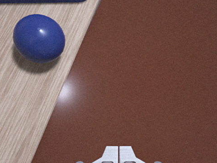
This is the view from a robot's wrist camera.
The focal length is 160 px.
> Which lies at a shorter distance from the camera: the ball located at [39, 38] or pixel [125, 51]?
Should be the ball located at [39, 38].
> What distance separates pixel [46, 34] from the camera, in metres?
The depth is 0.177 metres.
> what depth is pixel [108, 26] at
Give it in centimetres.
It's 129.9 centimetres away.
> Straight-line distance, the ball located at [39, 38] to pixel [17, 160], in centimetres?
That's roughly 14.5 centimetres.
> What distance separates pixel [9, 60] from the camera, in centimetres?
That's 21.3 centimetres.
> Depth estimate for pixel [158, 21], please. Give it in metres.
Roughly 1.473 metres.
